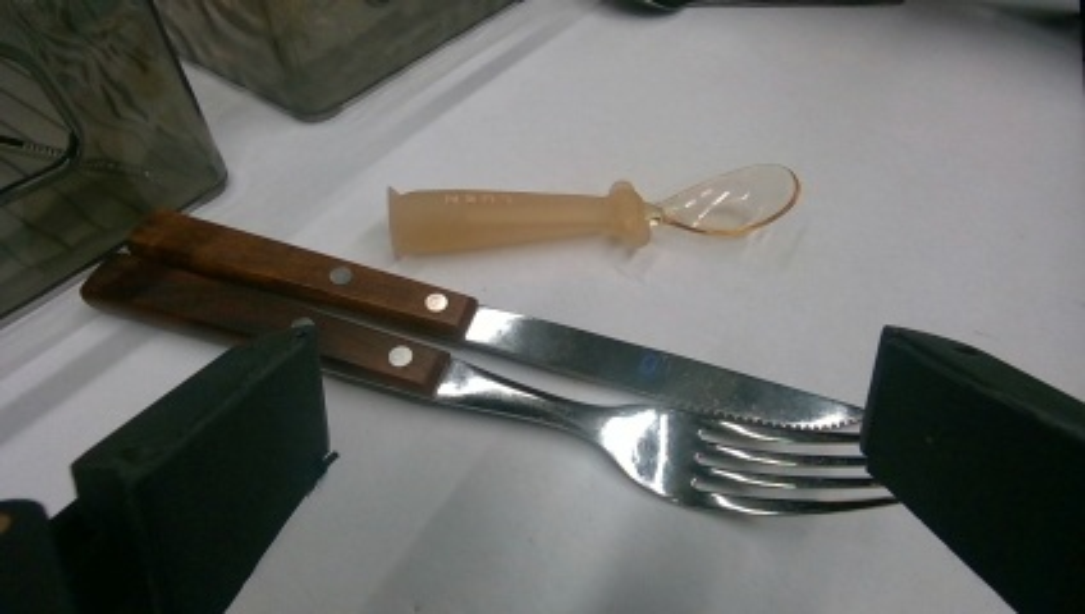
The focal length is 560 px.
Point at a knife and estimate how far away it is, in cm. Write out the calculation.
Position in the image: (190, 244)
Opposite edges: (137, 229), (844, 427)
Span in pixels = √((844 - 137)² + (427 - 229)²) = 734 px
True span ≈ 19.6 cm
Depth = focal length · true span / span in pixels = 560 · 19.6 / 734 = 15.0 cm
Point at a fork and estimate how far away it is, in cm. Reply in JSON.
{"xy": [712, 464], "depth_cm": 13.2}
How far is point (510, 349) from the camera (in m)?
0.145
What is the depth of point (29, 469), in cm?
12.1
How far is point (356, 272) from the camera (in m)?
0.149
